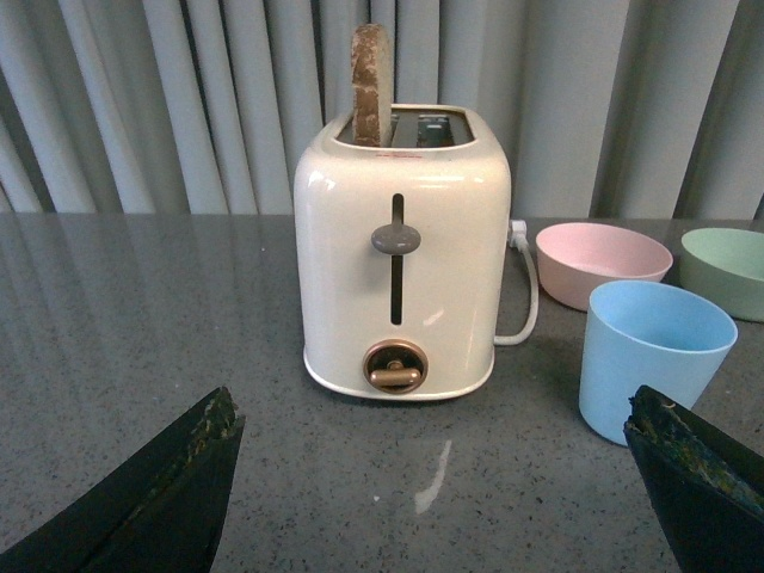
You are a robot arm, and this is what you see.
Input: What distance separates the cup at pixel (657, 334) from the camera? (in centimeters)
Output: About 30.0cm.
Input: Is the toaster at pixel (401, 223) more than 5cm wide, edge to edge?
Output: Yes.
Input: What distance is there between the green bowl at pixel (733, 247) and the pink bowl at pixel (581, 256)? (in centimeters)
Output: About 14.9cm.
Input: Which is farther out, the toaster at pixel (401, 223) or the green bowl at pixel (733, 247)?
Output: The green bowl.
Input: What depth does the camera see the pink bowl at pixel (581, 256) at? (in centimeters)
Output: About 48.8cm.
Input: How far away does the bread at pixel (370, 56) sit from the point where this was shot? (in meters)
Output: About 0.291m.
